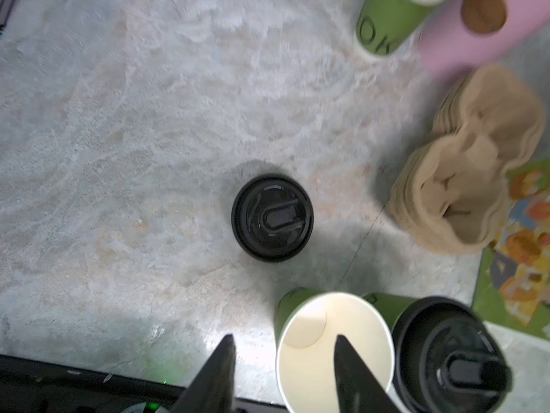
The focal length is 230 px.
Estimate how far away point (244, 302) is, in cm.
26.1
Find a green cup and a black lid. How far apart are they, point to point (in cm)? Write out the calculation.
Green cup: pixel (388, 20), depth ≈ 26.8 cm
Black lid: pixel (272, 210), depth ≈ 23.4 cm
Gap in the image plane ≈ 24.6 cm
Depth gap = 26.8 - 23.4 = 3.4 cm
Distance = √(gap in the image plane² + depth gap²) = √(24.6² + 3.4²) = 24.8 cm
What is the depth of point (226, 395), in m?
0.077
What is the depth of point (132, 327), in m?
0.238
